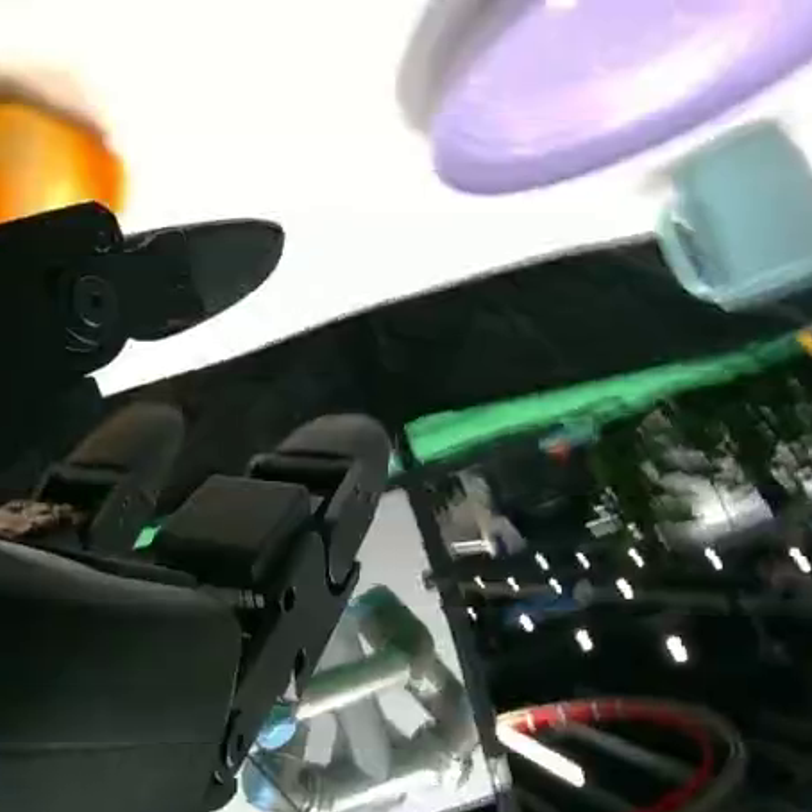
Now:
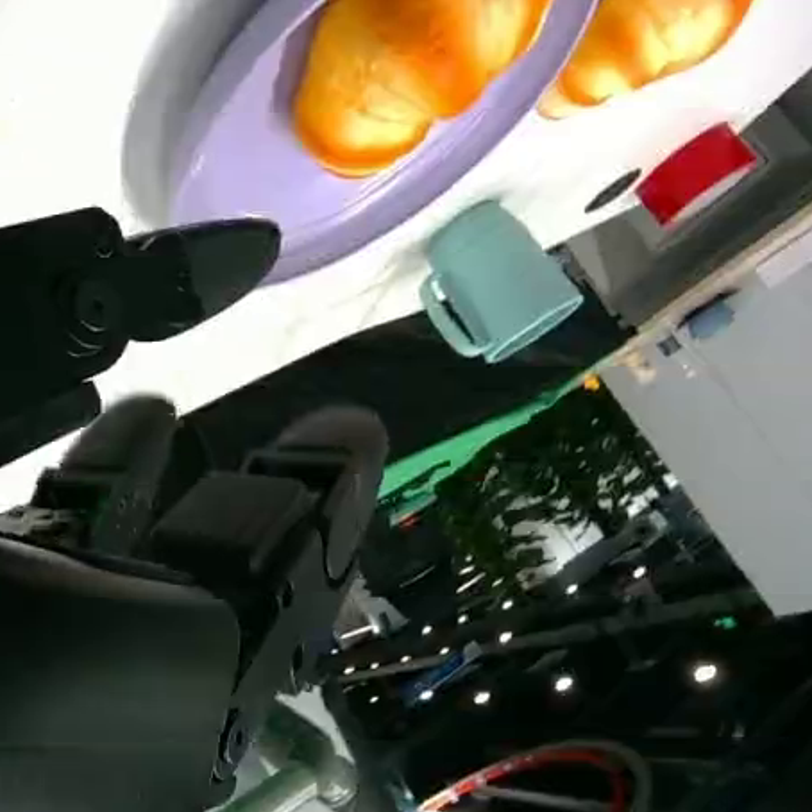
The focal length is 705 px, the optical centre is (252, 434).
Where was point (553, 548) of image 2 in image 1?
[702, 506]
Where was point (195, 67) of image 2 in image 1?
out of view
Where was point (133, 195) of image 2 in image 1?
[410, 85]
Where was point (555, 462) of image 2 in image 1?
[730, 418]
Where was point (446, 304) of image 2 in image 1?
[681, 233]
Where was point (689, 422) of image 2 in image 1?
out of view
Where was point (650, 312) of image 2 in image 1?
out of view
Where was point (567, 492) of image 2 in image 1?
[735, 452]
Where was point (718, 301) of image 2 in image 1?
out of view
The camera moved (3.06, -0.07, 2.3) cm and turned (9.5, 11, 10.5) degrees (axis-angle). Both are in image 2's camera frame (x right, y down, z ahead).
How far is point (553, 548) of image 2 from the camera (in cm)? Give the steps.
Same point in image 1: (702, 506)
Lens distortion: small
Without the rotation = (702, 506) rotated by (-9.5, -11, -10.5) degrees = (553, 548)
Shift in x = 553 - 553 = 0 px, too small to triangulate
Estimated depth ≈ 415.1 cm
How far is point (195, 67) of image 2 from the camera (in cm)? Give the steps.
Same point in image 1: out of view, so can't triangulate
Estimated depth ≈ 22.5 cm
